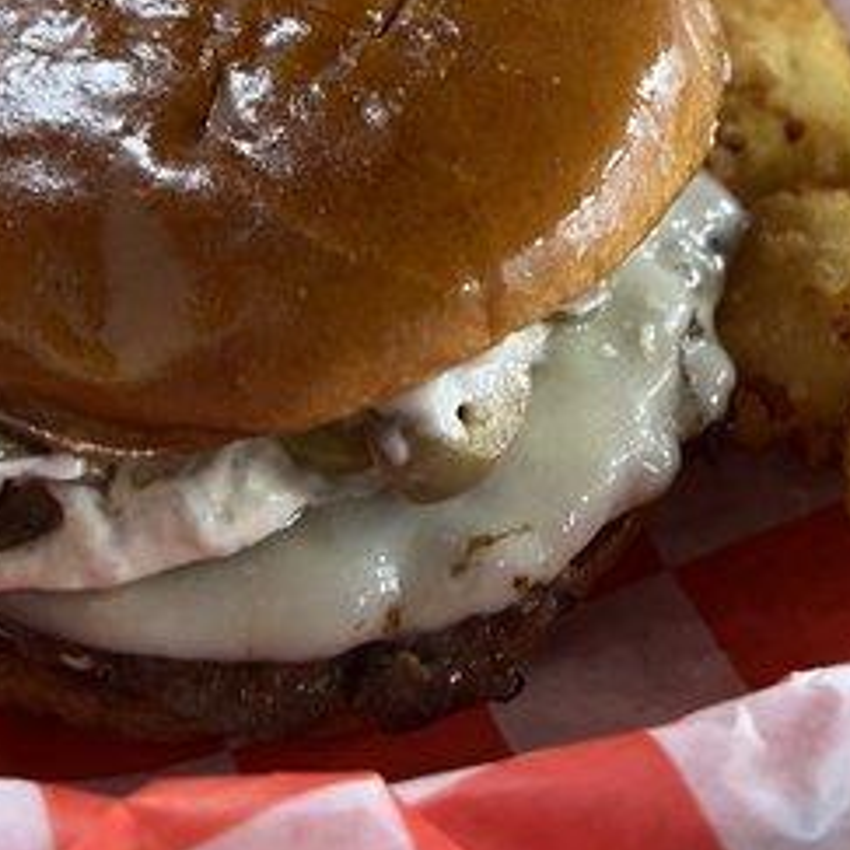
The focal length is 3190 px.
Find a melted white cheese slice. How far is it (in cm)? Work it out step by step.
Position in the image: (487, 526)
Endpoints: (89, 645), (711, 337)
Apparent size = √((711 − 89)² + (645 − 337)²) = 694 px
Real size ≈ 8.5 cm
Distance = focal length × real size / apparent size = 3190 × 8.5 / 694 = 39.1 cm
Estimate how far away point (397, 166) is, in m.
0.366
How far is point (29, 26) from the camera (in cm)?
37.8
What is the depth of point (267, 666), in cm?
38.2
